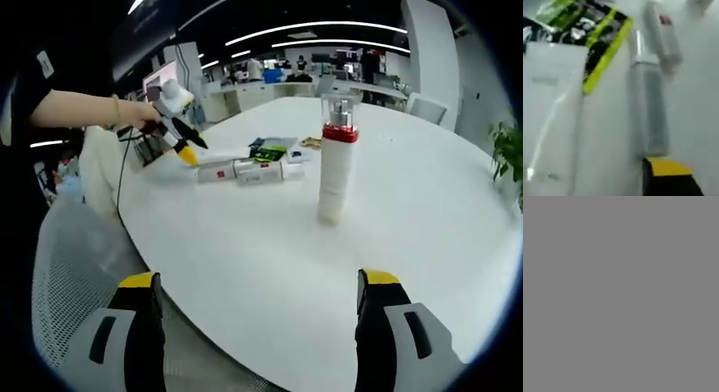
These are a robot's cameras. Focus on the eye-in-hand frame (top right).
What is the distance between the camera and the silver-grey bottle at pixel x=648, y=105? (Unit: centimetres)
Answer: 15.6
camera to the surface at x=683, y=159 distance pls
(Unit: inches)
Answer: 7.2
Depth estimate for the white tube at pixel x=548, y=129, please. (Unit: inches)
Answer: 5.1
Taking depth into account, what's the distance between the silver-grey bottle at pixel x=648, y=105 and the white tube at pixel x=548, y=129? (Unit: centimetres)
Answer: 8.2
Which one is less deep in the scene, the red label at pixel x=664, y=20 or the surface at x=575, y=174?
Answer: surface at x=575, y=174
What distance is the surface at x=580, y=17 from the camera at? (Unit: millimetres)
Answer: 202
